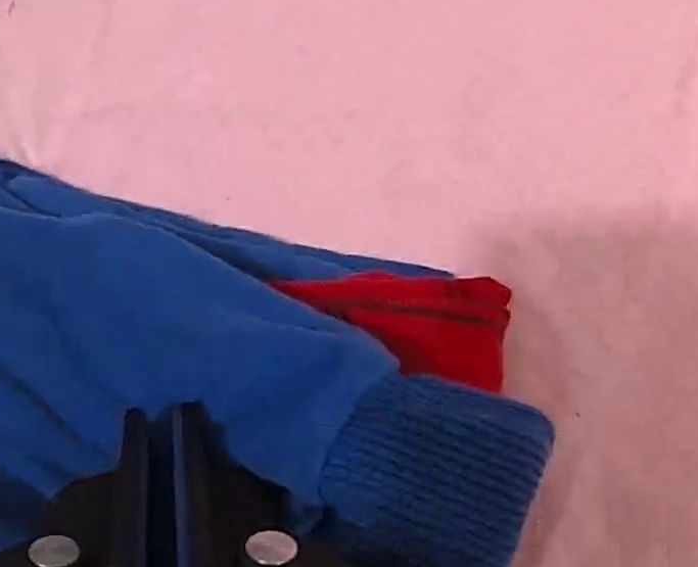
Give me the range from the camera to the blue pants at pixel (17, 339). 14.1 centimeters
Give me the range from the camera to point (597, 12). 19.5 centimeters
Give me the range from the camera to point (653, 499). 13.0 centimeters
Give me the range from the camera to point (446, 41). 20.1 centimeters
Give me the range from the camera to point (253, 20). 22.1 centimeters
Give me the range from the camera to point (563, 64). 18.8 centimeters
